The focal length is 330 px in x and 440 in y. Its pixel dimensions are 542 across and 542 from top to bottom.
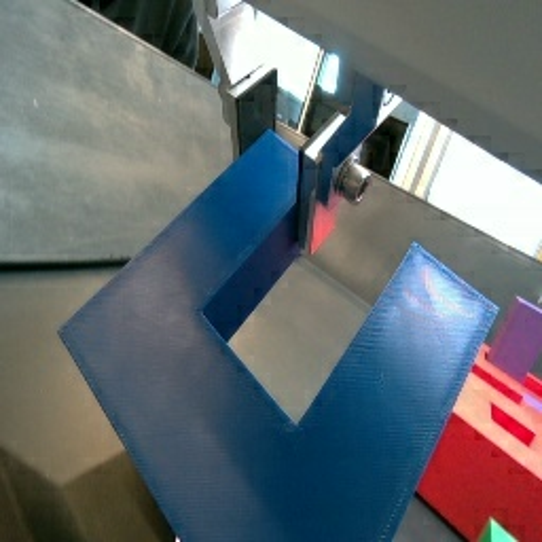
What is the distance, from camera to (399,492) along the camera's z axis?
8.2 centimetres

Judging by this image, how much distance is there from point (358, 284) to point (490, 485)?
349mm

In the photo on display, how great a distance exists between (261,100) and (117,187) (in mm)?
220

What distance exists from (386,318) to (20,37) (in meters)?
0.329

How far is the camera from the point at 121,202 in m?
0.307

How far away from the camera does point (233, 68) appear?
0.126 m

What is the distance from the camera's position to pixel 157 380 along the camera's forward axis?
96mm

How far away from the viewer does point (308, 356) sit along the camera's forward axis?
1.027ft

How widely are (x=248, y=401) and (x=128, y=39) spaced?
1.269 ft

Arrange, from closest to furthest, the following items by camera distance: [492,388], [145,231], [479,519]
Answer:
1. [479,519]
2. [492,388]
3. [145,231]

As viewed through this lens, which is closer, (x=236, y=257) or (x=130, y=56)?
(x=236, y=257)

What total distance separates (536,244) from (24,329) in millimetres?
1723

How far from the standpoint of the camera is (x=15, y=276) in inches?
8.97

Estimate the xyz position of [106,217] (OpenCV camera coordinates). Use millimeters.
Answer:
(-140, -36, 291)

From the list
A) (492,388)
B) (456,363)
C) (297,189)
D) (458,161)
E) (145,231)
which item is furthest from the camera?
(458,161)

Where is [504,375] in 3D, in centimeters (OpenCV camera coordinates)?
(23.4, 7.7, 31.9)

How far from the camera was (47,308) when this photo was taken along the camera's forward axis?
216mm

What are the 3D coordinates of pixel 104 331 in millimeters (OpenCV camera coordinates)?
(-50, 14, 103)

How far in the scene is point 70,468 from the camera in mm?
143

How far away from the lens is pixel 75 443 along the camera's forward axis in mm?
153

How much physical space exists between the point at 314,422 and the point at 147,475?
45mm
